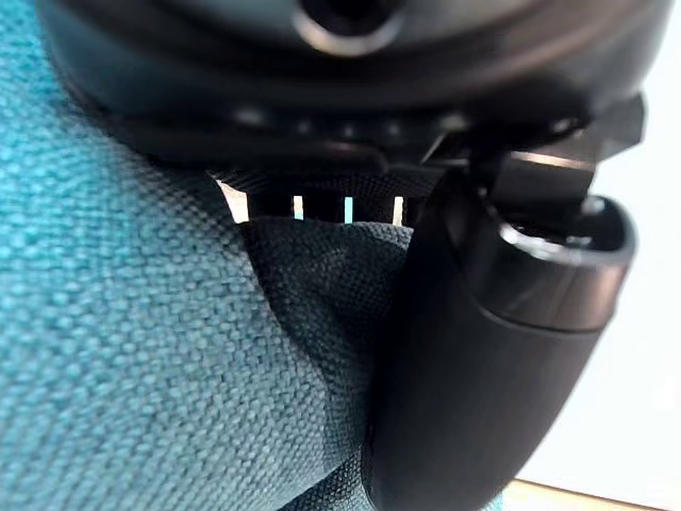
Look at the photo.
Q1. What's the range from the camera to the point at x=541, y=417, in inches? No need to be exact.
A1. I'd say 2 inches.

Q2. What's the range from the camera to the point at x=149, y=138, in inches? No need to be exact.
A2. I'd say 2 inches.

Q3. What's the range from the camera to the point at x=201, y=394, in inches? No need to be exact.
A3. I'd say 2 inches.

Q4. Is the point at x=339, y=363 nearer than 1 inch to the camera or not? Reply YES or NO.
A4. NO

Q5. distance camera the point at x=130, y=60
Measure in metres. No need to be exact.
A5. Roughly 0.04 metres.

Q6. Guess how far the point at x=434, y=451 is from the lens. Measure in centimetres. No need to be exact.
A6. Roughly 6 centimetres.

